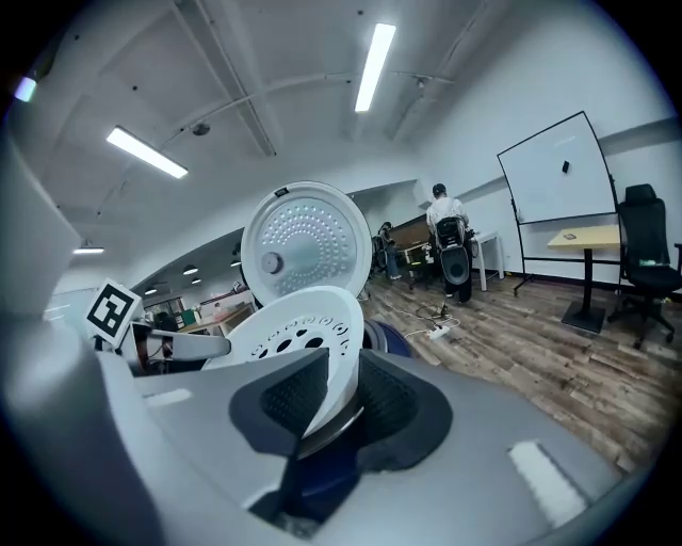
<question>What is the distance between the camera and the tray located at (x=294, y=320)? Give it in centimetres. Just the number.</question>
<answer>19.0</answer>
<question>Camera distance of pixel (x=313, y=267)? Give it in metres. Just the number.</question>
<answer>0.291</answer>
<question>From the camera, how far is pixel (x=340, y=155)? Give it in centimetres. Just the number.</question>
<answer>263.2</answer>
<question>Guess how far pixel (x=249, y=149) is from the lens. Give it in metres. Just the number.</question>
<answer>2.302</answer>
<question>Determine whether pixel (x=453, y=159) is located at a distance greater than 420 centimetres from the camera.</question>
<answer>no</answer>
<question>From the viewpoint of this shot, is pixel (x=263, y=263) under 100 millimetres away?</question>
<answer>no</answer>
